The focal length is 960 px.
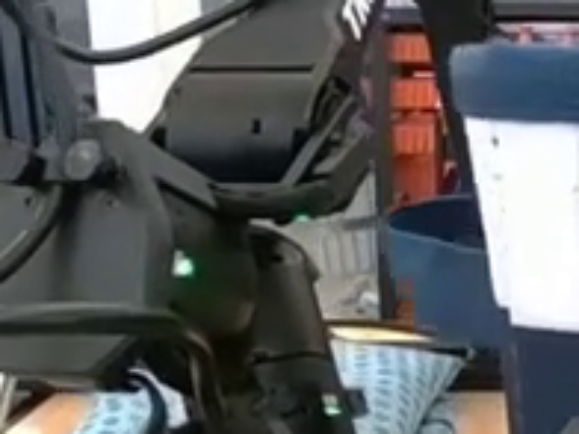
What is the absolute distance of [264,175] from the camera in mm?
360

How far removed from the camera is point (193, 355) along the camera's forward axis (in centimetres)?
30.2

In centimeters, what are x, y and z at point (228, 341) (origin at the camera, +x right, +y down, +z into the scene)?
(-1.9, 4.1, 32.4)

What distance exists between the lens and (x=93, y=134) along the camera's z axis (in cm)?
32.9

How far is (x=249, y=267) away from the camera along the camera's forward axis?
13.39 inches

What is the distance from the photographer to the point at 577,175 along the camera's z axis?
12.5 cm

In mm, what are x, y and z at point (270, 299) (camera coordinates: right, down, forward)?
(-6, 30, 356)

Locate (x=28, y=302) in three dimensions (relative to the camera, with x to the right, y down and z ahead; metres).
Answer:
(-0.075, 0.026, 0.308)

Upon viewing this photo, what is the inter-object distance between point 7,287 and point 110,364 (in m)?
0.047

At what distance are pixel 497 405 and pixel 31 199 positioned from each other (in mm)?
449

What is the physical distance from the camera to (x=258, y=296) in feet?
1.143

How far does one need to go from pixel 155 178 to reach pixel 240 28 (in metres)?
0.113

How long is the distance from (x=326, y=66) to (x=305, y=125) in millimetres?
33

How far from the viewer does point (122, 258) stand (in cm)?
30.0

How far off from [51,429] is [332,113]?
433 millimetres

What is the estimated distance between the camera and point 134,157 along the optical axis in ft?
1.062

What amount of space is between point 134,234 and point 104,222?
1.1 cm

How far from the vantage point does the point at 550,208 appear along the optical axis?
5.01 inches
